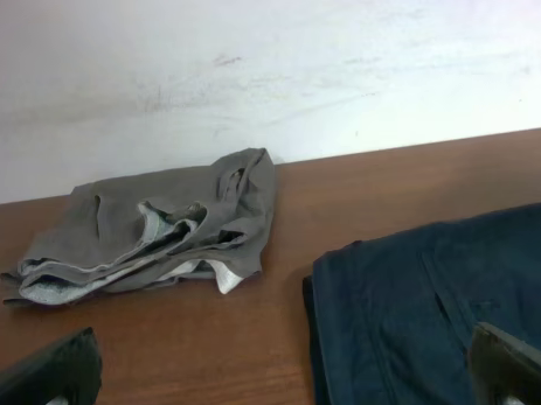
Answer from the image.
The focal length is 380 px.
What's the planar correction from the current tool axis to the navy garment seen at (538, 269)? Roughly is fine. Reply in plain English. Move 9 inches to the right and 5 inches down.
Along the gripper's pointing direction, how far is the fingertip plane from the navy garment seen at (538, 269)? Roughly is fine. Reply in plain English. Around 8 inches forward.
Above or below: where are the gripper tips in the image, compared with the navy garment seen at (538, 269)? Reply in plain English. In the image, the gripper tips are below the navy garment seen at (538, 269).
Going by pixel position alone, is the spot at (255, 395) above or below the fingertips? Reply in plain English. In the shot, the spot at (255, 395) is below the fingertips.
